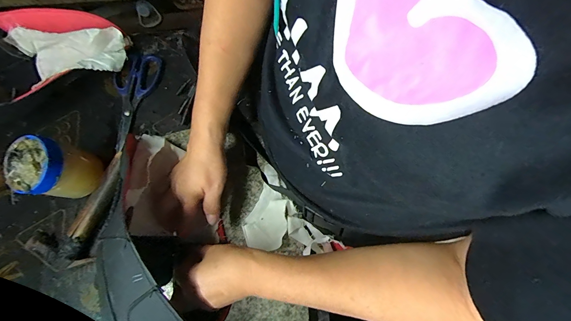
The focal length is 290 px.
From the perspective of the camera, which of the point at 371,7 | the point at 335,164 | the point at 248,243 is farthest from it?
the point at 248,243

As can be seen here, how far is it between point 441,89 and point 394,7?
52 millimetres

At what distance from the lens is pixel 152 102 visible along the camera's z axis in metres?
0.49

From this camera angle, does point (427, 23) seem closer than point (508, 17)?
No

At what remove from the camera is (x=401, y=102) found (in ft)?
0.53

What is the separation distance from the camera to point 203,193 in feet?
1.18

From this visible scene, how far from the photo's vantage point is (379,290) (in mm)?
254

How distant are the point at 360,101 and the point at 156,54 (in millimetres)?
452

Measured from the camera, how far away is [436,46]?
142mm

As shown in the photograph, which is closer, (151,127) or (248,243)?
(248,243)

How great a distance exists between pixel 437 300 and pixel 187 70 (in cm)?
48.3

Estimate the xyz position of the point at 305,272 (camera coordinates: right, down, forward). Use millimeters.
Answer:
(19, 111, 285)

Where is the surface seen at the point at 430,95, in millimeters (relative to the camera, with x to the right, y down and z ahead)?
(75, -33, 148)

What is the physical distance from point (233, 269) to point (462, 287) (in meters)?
0.21

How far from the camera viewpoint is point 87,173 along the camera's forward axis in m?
0.42

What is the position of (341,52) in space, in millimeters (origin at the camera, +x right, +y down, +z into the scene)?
(38, -73, 195)

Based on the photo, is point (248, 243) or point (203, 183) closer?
point (203, 183)

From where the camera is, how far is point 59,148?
385 millimetres

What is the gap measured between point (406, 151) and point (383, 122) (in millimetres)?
21

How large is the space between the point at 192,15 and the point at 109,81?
0.78 m

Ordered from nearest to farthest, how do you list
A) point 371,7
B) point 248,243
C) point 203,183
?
1. point 371,7
2. point 203,183
3. point 248,243

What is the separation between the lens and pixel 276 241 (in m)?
0.40

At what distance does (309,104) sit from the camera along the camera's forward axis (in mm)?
263
